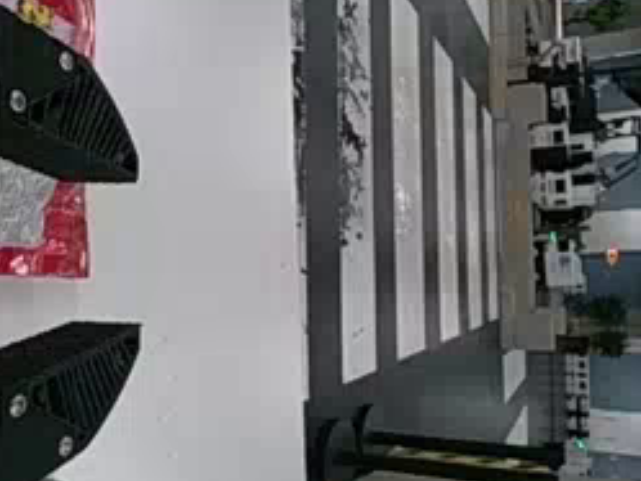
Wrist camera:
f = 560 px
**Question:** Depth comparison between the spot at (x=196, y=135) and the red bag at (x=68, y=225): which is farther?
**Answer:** The spot at (x=196, y=135)

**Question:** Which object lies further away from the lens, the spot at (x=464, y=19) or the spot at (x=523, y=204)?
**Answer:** The spot at (x=523, y=204)

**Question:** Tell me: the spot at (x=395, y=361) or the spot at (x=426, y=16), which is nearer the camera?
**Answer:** The spot at (x=395, y=361)

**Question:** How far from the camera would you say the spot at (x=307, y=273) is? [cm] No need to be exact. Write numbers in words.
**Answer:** Two hundred twenty-four centimetres

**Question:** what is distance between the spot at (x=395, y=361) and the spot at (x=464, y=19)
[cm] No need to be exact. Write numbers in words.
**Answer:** Three hundred forty-nine centimetres

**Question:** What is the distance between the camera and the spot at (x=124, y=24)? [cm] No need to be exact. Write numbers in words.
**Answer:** Forty-one centimetres

